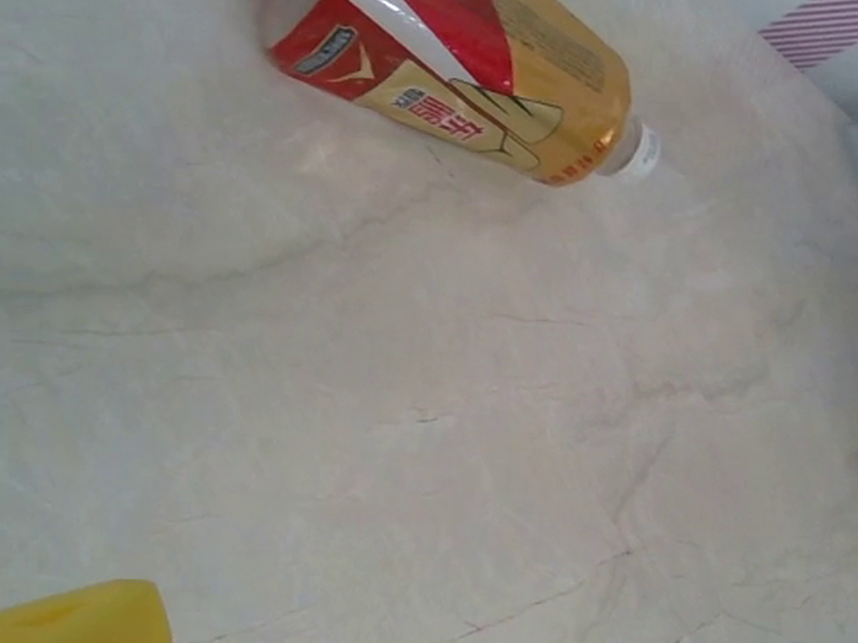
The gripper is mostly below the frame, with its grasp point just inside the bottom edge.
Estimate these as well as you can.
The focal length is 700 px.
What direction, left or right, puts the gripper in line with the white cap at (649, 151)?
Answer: right
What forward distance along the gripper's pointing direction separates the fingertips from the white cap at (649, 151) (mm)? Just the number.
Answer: 273
